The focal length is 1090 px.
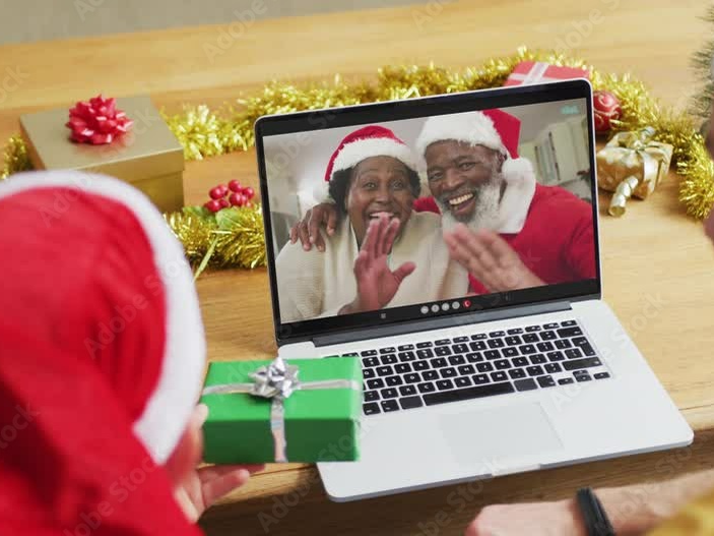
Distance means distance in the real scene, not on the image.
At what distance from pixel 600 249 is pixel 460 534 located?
408mm

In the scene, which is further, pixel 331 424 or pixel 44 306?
pixel 331 424

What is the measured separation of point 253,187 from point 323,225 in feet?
0.99

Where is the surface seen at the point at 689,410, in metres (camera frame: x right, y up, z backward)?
(0.35, -0.15, -1.15)

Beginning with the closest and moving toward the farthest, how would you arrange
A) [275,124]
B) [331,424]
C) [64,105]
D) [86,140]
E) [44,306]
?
[44,306] < [331,424] < [275,124] < [86,140] < [64,105]

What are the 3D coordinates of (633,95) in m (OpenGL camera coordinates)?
(0.40, 0.25, -1.59)

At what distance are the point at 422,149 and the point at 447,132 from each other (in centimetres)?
4

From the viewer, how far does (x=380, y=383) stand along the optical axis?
1.16 meters

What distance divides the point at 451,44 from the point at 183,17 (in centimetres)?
131

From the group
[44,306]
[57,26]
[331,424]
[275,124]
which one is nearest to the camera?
[44,306]

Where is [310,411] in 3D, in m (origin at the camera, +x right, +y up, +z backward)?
(-0.04, -0.13, -1.01)

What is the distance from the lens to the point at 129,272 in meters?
0.68

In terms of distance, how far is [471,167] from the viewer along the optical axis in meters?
1.24

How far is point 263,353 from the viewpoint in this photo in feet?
4.04

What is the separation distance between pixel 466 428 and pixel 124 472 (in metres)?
0.55

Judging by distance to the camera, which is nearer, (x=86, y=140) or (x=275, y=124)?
(x=275, y=124)

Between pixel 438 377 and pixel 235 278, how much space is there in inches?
12.4

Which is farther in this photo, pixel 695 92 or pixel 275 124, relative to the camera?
pixel 695 92

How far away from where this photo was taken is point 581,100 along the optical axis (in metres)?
1.25

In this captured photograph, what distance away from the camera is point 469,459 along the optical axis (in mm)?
1075

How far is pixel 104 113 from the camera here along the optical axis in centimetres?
140

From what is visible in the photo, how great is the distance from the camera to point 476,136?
4.07ft

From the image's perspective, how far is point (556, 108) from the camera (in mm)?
1242
